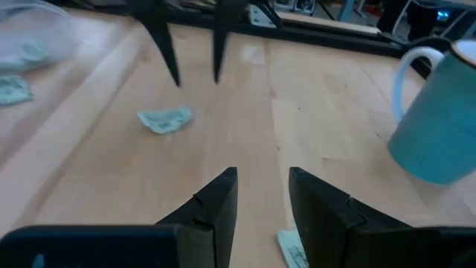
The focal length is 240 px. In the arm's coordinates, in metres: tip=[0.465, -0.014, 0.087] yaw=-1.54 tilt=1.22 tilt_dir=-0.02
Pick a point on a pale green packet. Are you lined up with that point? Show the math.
Pale green packet: pixel (164, 121)
Going straight down, the gripper lands at: (237, 260)
Error right in the picture ≈ -0.081 m
Error up in the picture ≈ 0.135 m
Picture right, in the arm's axes = (cos(yaw), sin(yaw)) = (cos(-1.54), sin(-1.54)) = (0.031, -1.000)
Picture up, in the arm's axes = (-sin(yaw), cos(yaw)) = (1.000, 0.031)
Move = error right * picture right + error up * picture up = -0.081 * (0.031, -1.000) + 0.135 * (1.000, 0.031) = (0.132, 0.085) m
Target = tip + move = (0.465, -0.014) + (0.132, 0.085) = (0.597, 0.071) m
Distance to move = sqrt(0.132^2 + 0.085^2) = 0.157 m
Lined up (within 0.02 m)? 0.157 >= 0.02, so no
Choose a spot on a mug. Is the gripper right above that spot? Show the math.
Mug: pixel (432, 142)
Going straight down, the gripper lands at: (237, 260)
Error right in the picture ≈ 0.183 m
Error up in the picture ≈ 0.098 m
Picture right, in the arm's axes = (cos(yaw), sin(yaw)) = (cos(-1.54), sin(-1.54)) = (0.031, -1.000)
Picture up, in the arm's axes = (-sin(yaw), cos(yaw)) = (1.000, 0.031)
Move = error right * picture right + error up * picture up = 0.183 * (0.031, -1.000) + 0.098 * (1.000, 0.031) = (0.104, -0.180) m
Target = tip + move = (0.465, -0.014) + (0.104, -0.180) = (0.569, -0.194) m
Distance to move = sqrt(0.104^2 + (-0.180)^2) = 0.208 m
Lined up (within 0.02 m)? 0.208 >= 0.02, so no
